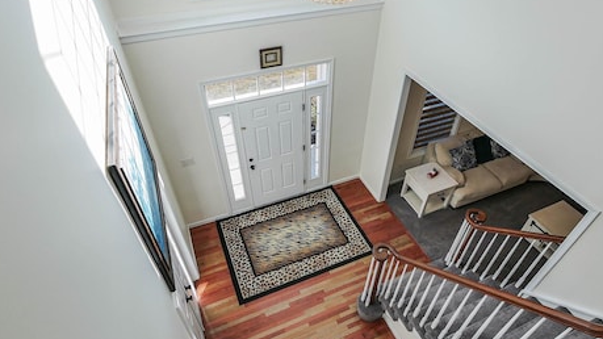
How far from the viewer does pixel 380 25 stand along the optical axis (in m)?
3.93

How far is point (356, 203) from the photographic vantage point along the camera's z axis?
5.02 m

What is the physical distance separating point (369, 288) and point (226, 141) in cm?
236

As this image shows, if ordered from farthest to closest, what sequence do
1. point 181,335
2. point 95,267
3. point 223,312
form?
point 223,312 → point 181,335 → point 95,267

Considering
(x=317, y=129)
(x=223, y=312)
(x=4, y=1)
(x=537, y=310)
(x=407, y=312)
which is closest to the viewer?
(x=4, y=1)

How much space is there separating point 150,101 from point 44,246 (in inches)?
117

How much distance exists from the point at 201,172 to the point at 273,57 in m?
1.65

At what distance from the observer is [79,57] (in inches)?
61.0

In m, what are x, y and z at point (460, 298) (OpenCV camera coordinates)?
(1.48, 1.21, 3.13)

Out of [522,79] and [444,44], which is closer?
[522,79]

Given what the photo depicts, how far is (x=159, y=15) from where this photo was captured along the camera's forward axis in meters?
3.32

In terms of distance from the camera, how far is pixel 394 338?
349 centimetres

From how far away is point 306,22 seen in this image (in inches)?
142

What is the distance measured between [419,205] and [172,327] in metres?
3.73

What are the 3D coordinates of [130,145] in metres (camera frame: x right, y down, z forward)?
(-1.00, -0.14, 2.06)

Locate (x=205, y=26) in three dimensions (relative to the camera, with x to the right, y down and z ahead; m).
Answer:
(-0.90, -1.34, 3.29)

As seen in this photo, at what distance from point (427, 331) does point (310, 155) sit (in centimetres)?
271

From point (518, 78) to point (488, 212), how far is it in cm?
290

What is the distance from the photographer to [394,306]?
10.8ft

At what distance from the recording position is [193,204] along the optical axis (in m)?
4.49

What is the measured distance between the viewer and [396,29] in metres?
3.70

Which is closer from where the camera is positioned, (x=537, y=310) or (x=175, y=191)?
(x=537, y=310)

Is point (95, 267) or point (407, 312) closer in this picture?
point (95, 267)
